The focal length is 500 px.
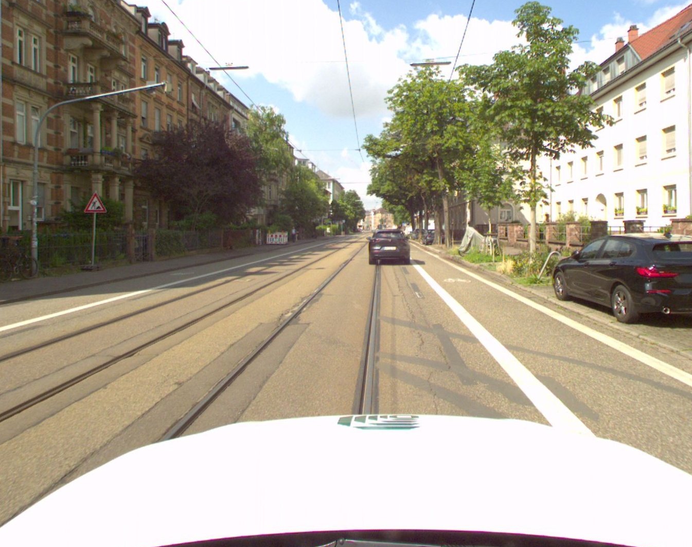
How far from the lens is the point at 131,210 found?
101 feet

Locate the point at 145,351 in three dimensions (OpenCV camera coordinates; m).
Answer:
(-2.55, 0.96, 6.66)

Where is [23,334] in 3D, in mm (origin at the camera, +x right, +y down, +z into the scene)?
(-4847, 876, 7940)

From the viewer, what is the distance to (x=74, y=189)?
2858 centimetres

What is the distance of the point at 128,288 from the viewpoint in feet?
46.3

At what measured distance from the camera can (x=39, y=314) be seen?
9.85 meters

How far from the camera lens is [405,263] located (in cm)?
2168

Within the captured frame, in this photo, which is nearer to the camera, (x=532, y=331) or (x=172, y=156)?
(x=532, y=331)

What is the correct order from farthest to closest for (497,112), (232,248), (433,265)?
1. (232,248)
2. (433,265)
3. (497,112)

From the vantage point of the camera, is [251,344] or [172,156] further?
[172,156]

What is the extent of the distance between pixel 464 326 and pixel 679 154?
74.0 ft

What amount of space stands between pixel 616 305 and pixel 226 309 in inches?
280

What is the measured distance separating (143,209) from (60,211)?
1040 cm

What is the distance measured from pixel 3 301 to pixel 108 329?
17.9 ft

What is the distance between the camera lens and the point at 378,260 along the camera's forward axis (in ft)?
69.0

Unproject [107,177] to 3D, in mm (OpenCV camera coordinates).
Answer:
(-13495, -5452, 28805)

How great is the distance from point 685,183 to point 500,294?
17951mm

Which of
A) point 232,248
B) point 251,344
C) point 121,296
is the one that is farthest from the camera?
point 232,248

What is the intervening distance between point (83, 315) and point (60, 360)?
143 inches

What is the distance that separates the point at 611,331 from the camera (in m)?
7.38

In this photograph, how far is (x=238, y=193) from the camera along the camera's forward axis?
32.5 metres

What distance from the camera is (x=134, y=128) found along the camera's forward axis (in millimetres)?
34823

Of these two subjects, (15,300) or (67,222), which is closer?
(15,300)
